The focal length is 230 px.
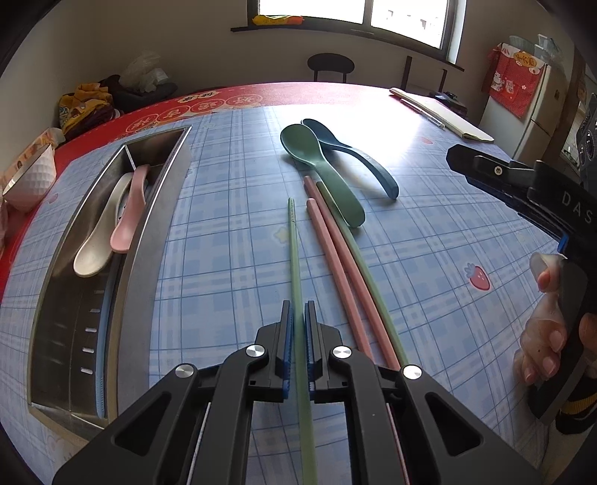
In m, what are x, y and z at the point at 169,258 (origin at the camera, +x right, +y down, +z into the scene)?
(-0.092, 0.007, 0.149)

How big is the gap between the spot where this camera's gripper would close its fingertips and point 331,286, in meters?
0.027

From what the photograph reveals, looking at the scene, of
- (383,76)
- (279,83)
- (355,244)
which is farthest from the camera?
(383,76)

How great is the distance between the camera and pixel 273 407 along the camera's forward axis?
0.097 m

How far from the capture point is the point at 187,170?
0.213 meters

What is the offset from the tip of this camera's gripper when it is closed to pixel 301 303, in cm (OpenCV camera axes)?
(0.3, -0.3, 0.1)

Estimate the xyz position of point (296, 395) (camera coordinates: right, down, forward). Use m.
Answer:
(0.000, 0.076, 0.102)

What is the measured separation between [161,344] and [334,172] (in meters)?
0.178

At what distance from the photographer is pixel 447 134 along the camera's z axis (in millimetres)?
331

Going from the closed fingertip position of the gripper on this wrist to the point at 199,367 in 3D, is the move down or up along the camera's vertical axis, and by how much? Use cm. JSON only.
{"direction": "down", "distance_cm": 3.1}

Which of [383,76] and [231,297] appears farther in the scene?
[383,76]

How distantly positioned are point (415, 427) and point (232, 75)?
4.342 ft

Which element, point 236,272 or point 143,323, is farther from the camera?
point 236,272

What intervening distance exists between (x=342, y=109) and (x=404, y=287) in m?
0.331

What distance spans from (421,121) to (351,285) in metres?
0.405

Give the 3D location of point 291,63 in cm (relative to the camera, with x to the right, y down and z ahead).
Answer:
(-2.4, -96.4, 91.5)

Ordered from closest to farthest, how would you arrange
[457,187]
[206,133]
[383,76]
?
[457,187], [206,133], [383,76]

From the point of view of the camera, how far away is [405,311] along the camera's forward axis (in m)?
0.131

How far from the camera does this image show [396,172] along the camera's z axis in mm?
224

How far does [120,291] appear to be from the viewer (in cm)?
8.9

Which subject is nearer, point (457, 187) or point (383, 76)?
point (457, 187)

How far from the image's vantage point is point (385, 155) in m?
0.245

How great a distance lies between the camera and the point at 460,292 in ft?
0.454

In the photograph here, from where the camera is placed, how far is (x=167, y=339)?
0.115 meters

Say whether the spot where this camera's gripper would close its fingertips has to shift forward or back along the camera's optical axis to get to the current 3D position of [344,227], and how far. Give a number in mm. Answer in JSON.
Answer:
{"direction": "forward", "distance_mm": 33}

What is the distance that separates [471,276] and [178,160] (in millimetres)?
271

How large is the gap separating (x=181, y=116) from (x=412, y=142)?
0.388 meters
